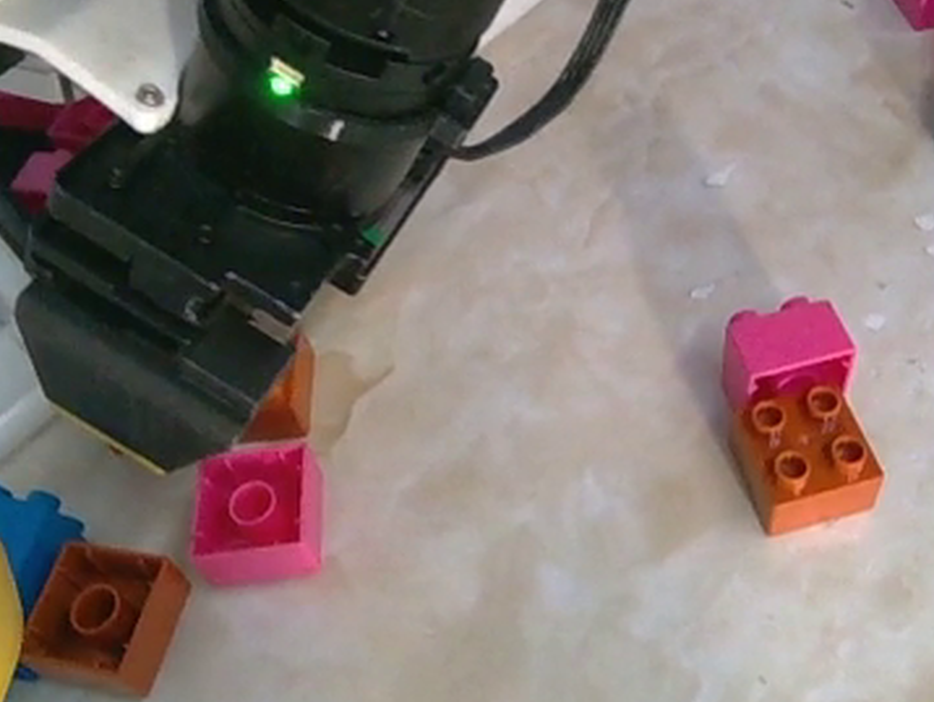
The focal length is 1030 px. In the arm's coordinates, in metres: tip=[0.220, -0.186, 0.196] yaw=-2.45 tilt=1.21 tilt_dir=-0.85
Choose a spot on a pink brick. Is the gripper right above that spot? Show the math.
Pink brick: at (256, 510)
Spot straight below the gripper: below the image
Offset right in the image ~ -0.091 m
Offset up in the image ~ 0.099 m
Image right, in the arm's axes = (cos(yaw), sin(yaw)) = (cos(-2.45), sin(-2.45)) = (-0.770, -0.638)
Image up, in the arm's axes = (-sin(yaw), cos(yaw)) = (0.638, -0.770)
Move = offset right * image right + offset up * image up = -0.091 * (-0.770, -0.638) + 0.099 * (0.638, -0.770) = (0.133, -0.018) m
New position = tip + move = (0.220, -0.186) + (0.133, -0.018) = (0.353, -0.204) m
Length of the move = sqrt(0.133**2 + (-0.018)**2) = 0.134 m
Lined up (within 0.02 m)? 0.134 >= 0.02, so no
